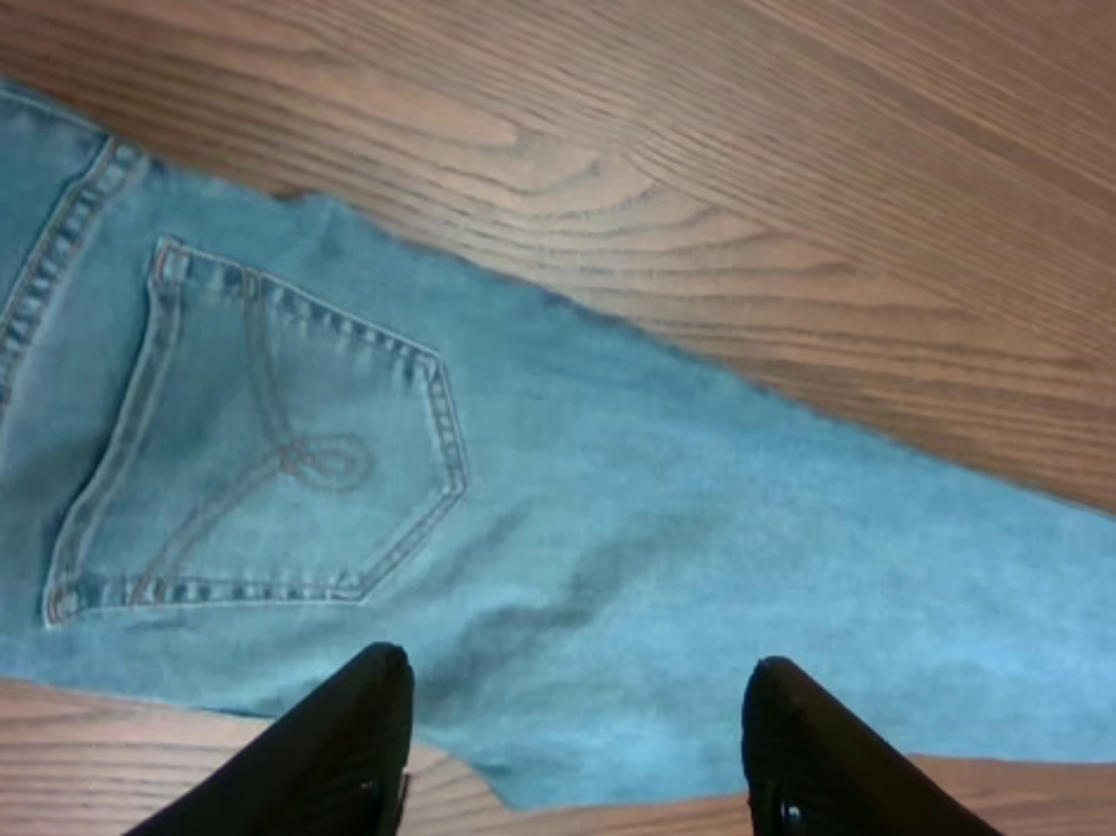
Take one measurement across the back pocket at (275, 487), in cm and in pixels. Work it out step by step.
Real size: about 12.4 cm
Endpoints: (114, 432), (423, 539)
Size in pixels = sqrt((423 - 114)^2 + (539 - 432)^2) = 327 px
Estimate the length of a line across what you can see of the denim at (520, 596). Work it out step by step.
Real size: about 22.5 cm
Endpoints: (481, 771), (585, 312)
Size in pixels = sqrt((585 - 481)^2 + (771 - 312)^2) = 471 px
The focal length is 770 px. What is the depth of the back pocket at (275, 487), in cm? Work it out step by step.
Depth = focal length * real size / size in pixels = 770 * 12.4 / 327 = 29.2 cm
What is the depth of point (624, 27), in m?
0.33
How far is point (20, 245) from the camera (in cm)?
26.1
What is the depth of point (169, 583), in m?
0.29
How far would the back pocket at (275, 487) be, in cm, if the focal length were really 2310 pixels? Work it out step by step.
Depth = focal length * real size / size in pixels = 2310 * 12.4 / 327 = 87.6 cm
